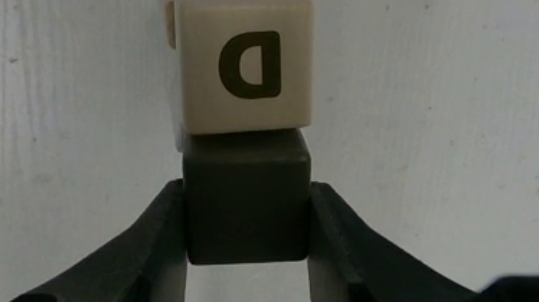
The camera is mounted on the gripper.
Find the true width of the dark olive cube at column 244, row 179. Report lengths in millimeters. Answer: ~29 mm
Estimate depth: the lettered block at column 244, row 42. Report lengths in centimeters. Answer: ~13 cm
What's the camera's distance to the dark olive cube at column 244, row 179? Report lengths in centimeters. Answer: ~13 cm
